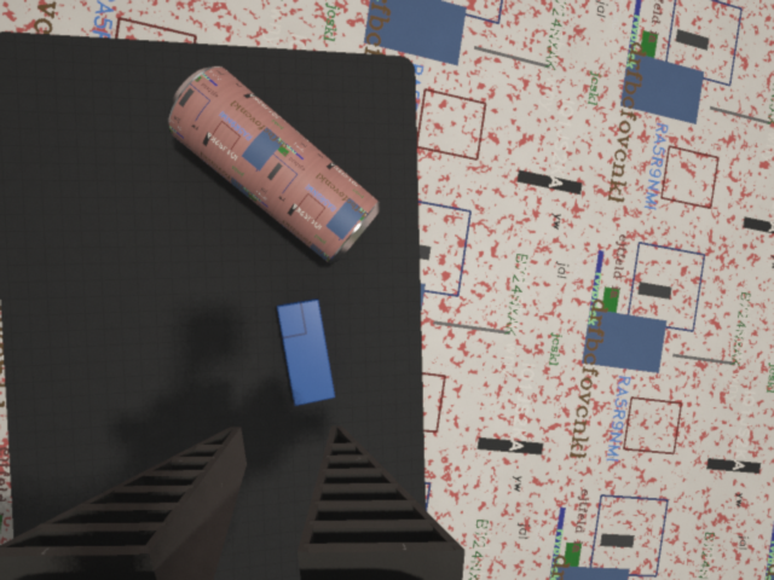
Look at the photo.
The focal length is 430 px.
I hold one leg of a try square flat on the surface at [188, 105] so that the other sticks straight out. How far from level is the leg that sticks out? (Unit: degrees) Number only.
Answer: 70
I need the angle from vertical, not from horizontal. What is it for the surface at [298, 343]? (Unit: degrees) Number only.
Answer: 90
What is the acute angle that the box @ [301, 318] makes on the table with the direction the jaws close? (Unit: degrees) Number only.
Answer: 81
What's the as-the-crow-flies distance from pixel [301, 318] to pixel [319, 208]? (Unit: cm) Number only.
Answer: 7.8
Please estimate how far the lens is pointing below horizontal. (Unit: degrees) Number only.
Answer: 80
